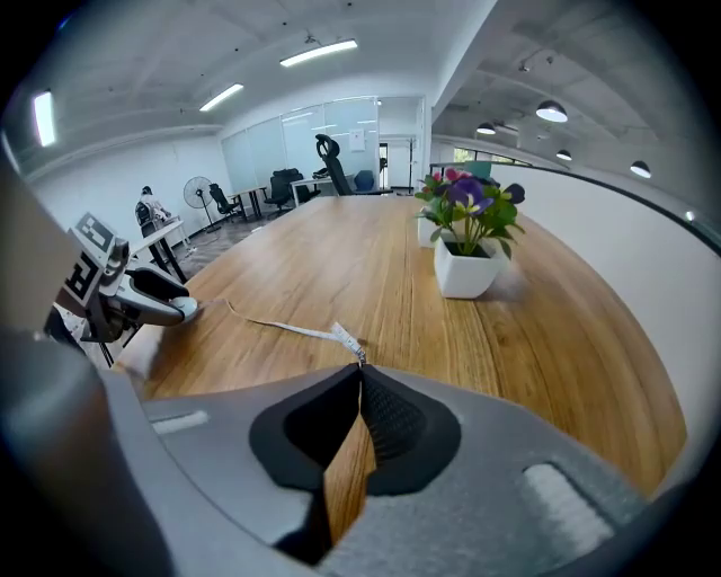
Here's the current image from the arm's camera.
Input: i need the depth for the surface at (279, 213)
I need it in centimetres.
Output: 365.5 cm
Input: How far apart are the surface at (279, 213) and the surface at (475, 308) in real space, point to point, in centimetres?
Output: 434.7 cm
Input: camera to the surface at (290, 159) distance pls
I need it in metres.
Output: 3.322 m
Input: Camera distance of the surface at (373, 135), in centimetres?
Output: 277.3 cm
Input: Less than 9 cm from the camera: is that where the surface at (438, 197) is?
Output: No
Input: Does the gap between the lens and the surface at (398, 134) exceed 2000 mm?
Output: Yes
